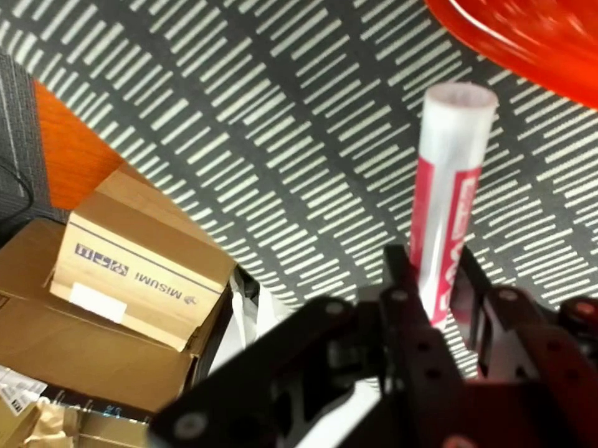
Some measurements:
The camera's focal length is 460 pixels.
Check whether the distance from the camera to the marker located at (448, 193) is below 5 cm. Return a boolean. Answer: False
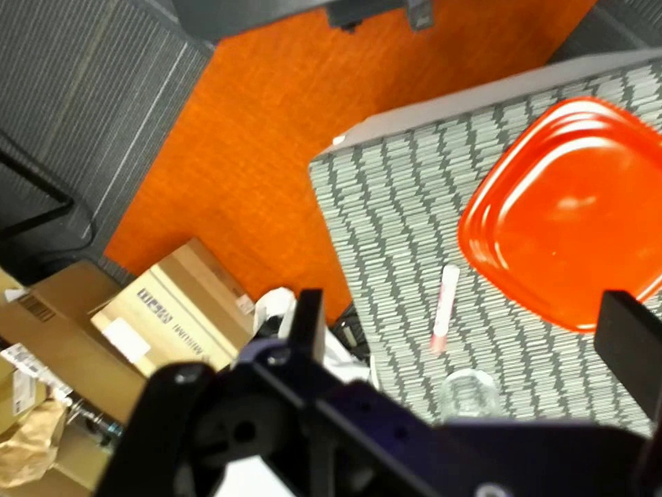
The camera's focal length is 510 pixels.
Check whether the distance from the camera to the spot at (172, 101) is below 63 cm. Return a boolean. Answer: False
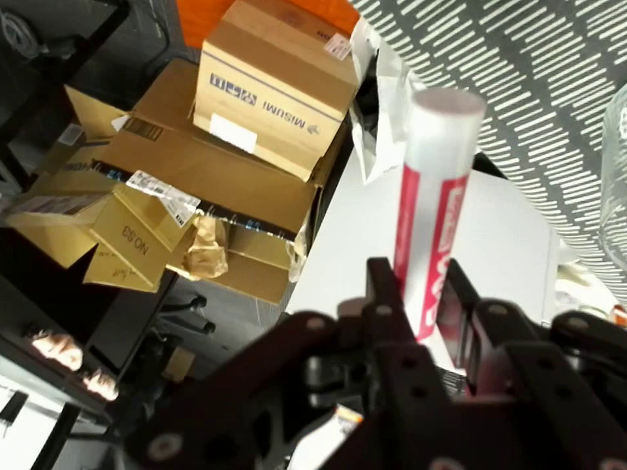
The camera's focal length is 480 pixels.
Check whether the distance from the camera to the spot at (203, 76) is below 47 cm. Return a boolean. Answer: False
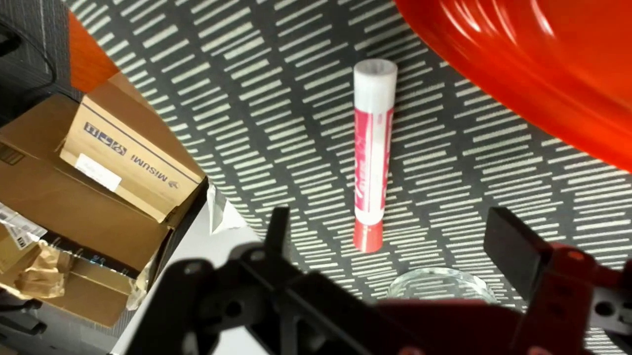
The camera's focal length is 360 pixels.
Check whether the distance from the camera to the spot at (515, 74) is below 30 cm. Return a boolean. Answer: True
